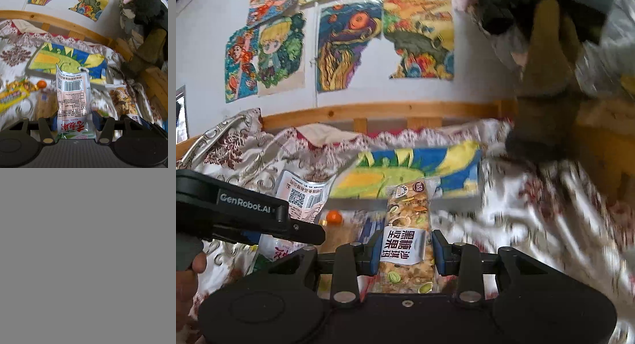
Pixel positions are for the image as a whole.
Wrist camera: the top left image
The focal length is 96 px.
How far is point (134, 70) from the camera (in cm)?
39.5
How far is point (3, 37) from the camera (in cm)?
33.3
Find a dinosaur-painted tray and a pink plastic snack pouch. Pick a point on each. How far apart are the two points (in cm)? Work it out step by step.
Dinosaur-painted tray: pixel (62, 60), depth: about 44.4 cm
Pink plastic snack pouch: pixel (73, 98), depth: about 16.2 cm
Difference across the image: about 16.5 cm
Depth difference = 44.4 - 16.2 = 28.2 cm
Total distance = sqrt(difference across the image^2 + depth difference^2) = sqrt(16.5^2 + 28.2^2) = 32.7 cm
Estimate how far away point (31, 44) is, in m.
0.462
